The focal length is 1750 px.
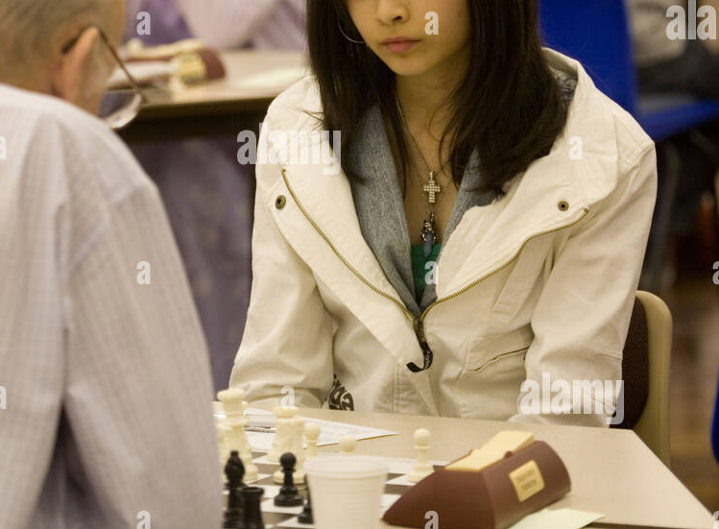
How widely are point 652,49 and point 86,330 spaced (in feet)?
12.8

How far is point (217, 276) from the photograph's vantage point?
4611 mm

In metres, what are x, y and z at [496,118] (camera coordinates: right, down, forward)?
(0.19, -0.20, 2.45)

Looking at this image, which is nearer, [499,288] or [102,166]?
[102,166]

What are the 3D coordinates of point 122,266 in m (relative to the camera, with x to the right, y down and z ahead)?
(-0.21, 0.00, 1.53)

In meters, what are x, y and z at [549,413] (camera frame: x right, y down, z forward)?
(0.25, 0.20, 2.34)

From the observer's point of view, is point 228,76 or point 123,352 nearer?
point 123,352

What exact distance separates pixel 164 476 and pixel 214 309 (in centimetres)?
307

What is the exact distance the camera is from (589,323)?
7.66 feet

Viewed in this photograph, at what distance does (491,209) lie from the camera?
2.40 m

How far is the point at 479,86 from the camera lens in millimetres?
2473

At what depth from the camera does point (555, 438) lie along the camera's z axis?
213 cm

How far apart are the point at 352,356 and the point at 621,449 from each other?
1.69ft

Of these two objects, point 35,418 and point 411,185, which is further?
point 411,185

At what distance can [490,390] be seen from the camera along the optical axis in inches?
95.6

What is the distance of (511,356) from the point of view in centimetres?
242

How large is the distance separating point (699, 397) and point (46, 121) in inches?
139

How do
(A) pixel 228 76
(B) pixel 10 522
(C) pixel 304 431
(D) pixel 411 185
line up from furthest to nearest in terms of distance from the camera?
(A) pixel 228 76 → (D) pixel 411 185 → (C) pixel 304 431 → (B) pixel 10 522

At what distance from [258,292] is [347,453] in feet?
1.69

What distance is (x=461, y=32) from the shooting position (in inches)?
97.0

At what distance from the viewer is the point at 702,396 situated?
480 cm

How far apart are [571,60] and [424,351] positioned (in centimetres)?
51

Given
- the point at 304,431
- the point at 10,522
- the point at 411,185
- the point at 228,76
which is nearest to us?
the point at 10,522
